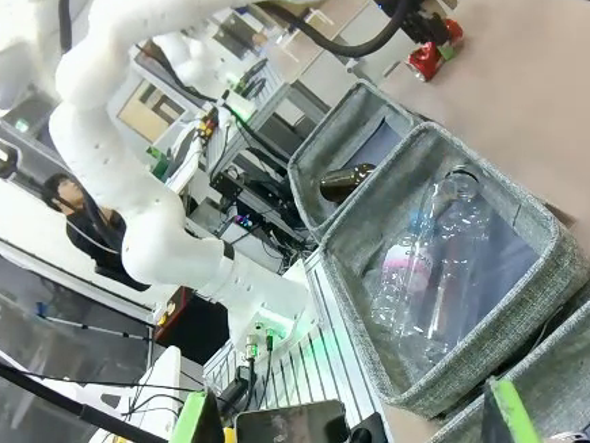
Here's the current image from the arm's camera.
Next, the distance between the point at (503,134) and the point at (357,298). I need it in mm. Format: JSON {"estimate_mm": 296}
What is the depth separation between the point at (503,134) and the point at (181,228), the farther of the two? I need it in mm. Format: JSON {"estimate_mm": 279}
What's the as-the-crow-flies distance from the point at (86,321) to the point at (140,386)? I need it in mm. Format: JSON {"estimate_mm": 2895}
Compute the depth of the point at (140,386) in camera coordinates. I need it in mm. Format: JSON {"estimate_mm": 1148}
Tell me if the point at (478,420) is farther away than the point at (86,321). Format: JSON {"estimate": false}
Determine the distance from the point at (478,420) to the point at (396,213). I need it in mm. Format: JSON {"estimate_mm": 337}
